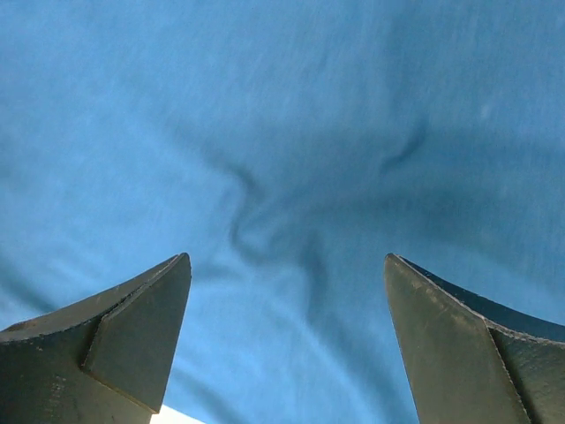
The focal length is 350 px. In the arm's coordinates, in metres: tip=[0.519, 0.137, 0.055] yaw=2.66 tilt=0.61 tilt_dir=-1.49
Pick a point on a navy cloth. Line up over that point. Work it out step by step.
Navy cloth: at (287, 141)
Where the gripper would land: (313, 226)
Offset right in the picture ≈ -0.014 m
Offset up in the picture ≈ 0.044 m
Picture right, in the arm's axes = (cos(yaw), sin(yaw)) = (cos(2.66), sin(2.66)) = (-0.886, 0.463)
Picture up, in the arm's axes = (-sin(yaw), cos(yaw)) = (-0.463, -0.886)
Move = offset right * picture right + offset up * picture up = -0.014 * (-0.886, 0.463) + 0.044 * (-0.463, -0.886) = (-0.008, -0.045) m
New position = tip + move = (0.519, 0.137) + (-0.008, -0.045) = (0.511, 0.092) m
Length of the move = sqrt((-0.008)^2 + (-0.045)^2) = 0.046 m
Already lined up (within 0.02 m)? 0.046 >= 0.02, so no
